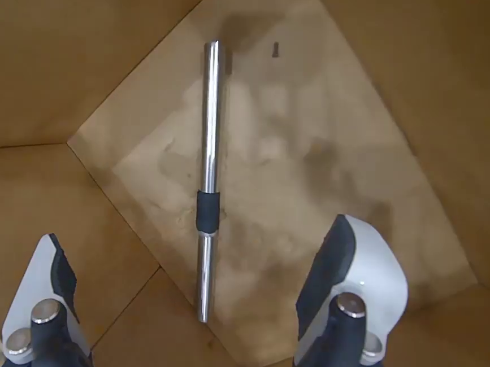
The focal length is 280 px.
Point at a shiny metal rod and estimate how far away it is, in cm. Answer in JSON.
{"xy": [213, 77], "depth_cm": 18.7}
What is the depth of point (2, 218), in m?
0.17
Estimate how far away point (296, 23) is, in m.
0.18
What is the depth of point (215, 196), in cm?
21.1
